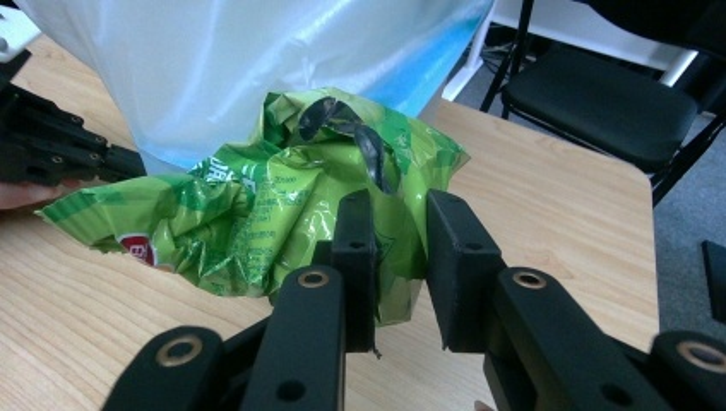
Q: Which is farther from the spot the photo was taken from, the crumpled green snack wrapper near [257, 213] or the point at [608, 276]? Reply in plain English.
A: I'd go with the point at [608, 276].
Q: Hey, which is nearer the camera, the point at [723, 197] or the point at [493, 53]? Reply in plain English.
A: Should be the point at [723, 197].
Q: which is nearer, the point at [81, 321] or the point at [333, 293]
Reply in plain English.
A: The point at [333, 293] is closer.
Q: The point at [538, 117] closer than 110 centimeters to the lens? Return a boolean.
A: true
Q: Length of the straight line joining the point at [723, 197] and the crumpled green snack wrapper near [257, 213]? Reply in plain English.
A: That's roughly 178 centimeters.
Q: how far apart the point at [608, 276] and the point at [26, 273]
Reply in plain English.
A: I get 42 centimeters.
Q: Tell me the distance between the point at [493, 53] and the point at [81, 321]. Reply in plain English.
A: The distance is about 202 centimeters.
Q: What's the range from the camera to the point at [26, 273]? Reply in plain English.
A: Its depth is about 25 centimeters.
